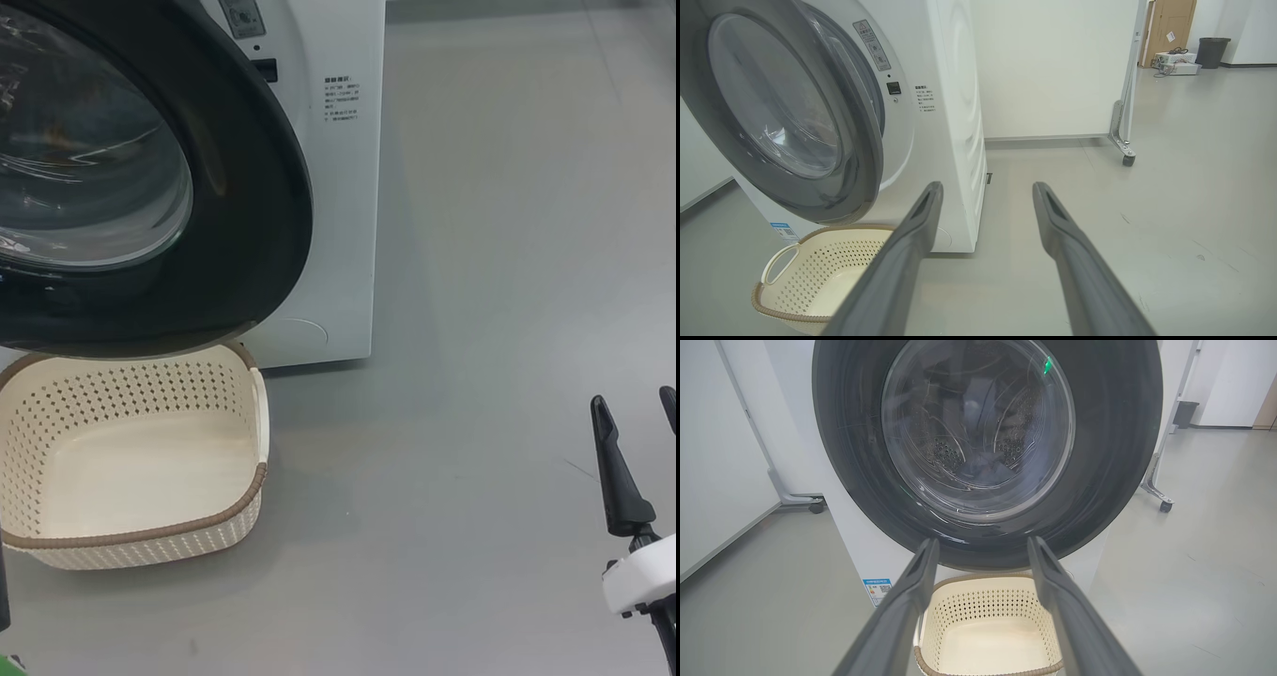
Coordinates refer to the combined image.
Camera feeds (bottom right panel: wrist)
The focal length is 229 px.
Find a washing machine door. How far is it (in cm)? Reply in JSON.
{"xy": [1113, 456], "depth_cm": 30.9}
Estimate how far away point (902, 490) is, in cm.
38.9
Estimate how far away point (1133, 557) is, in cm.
83.2
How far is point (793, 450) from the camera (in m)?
0.817
